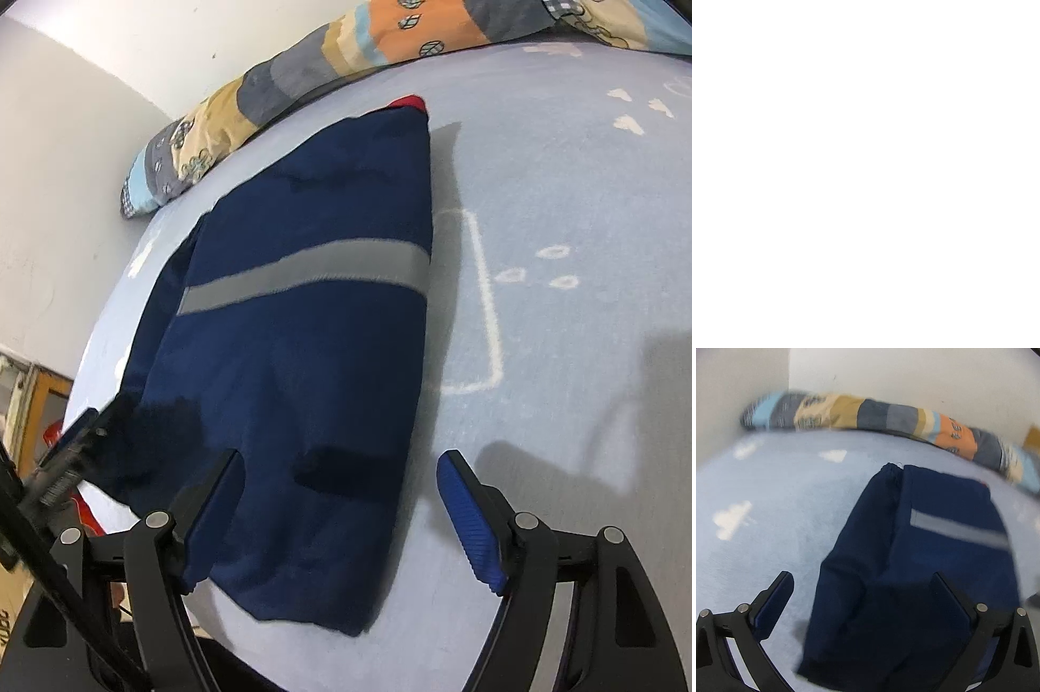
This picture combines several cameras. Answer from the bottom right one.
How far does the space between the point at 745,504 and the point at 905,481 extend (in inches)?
11.74

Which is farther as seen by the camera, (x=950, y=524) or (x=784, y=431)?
(x=784, y=431)

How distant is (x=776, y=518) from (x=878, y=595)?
0.203 metres

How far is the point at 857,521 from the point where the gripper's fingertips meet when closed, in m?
0.058

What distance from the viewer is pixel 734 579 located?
0.153 meters

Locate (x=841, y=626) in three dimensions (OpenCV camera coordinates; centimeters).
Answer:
(-2.1, 8.5, 10.9)

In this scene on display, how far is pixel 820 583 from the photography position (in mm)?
131

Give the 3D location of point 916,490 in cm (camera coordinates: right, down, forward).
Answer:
(7.1, -4.3, 23.0)

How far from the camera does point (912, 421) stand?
0.524 m

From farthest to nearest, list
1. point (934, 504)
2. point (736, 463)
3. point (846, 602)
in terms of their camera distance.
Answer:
point (736, 463), point (934, 504), point (846, 602)

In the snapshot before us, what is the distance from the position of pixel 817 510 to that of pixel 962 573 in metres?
0.228

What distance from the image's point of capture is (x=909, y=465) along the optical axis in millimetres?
265

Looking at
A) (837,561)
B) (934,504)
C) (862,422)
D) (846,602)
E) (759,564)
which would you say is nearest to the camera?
(846,602)

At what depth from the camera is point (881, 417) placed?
53.5cm

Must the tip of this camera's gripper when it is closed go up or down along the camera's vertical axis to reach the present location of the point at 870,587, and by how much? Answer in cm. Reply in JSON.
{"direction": "down", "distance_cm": 2.1}

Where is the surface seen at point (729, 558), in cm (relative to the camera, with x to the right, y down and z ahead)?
(-20.6, 5.6, 17.2)

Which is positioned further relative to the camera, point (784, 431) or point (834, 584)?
point (784, 431)

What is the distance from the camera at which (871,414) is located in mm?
536

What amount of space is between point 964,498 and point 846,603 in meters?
0.233

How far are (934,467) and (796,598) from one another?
0.465 metres

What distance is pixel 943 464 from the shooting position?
0.468m

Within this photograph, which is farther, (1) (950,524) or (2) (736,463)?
(2) (736,463)

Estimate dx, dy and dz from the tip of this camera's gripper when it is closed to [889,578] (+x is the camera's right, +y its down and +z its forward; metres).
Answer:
(0.024, 0.015, 0.016)

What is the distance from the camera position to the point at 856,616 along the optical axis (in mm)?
117

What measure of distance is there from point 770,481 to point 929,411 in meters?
0.670

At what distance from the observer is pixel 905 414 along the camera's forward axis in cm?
52.2

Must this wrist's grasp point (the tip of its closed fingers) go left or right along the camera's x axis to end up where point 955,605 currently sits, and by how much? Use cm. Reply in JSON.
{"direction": "right", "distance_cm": 5.2}
